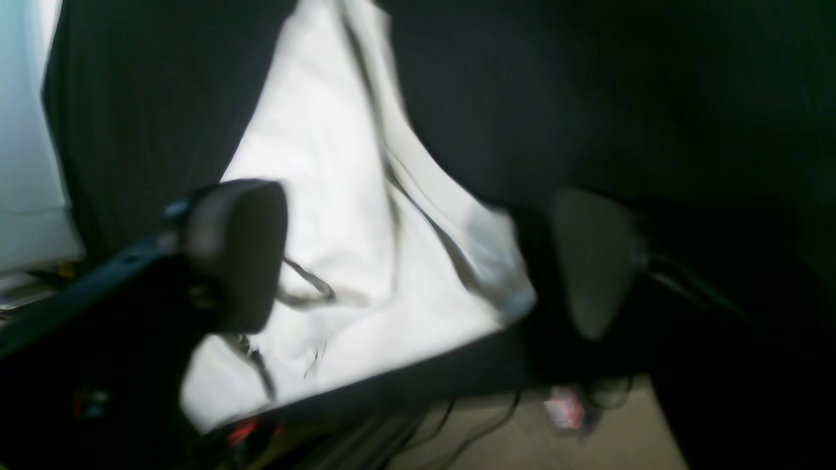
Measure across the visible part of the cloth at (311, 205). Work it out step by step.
Actual span ≈ 23.3 cm
Edges: (269, 73), (367, 377)
Span in pixels = √((367 − 269)² + (377 − 73)²) = 319 px
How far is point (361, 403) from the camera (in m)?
0.278
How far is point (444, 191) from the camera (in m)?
0.194
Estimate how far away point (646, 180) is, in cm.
14.0
